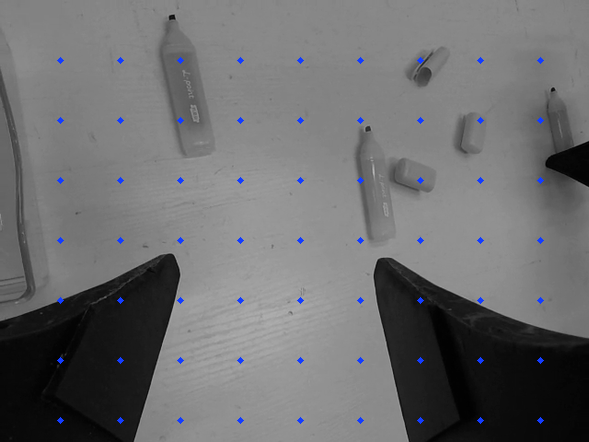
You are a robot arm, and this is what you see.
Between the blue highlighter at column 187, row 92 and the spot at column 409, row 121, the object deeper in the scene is the spot at column 409, row 121.
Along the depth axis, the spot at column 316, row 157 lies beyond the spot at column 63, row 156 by 0.077 m.
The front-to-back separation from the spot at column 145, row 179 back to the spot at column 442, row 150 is 0.119 m.
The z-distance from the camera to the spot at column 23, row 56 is 0.228 m.
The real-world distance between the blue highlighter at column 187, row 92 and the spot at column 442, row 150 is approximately 0.259 m.
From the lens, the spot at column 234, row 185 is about 0.279 m away.
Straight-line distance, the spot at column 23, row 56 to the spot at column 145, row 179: 0.105 m.
